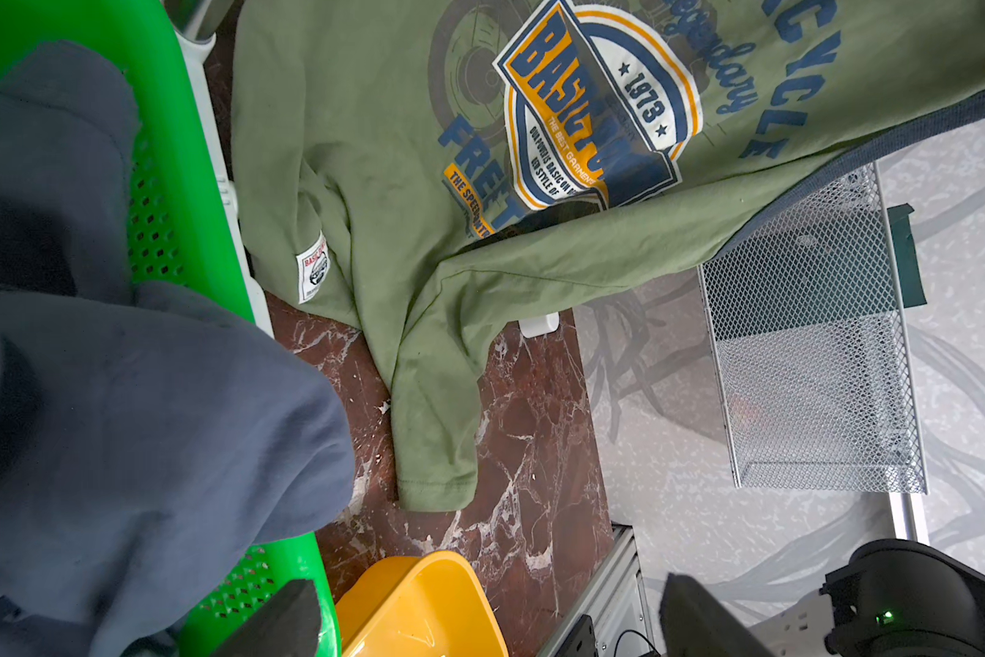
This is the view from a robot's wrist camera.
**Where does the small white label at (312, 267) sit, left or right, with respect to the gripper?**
Left.

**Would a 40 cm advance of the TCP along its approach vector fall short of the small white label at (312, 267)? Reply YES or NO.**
NO.

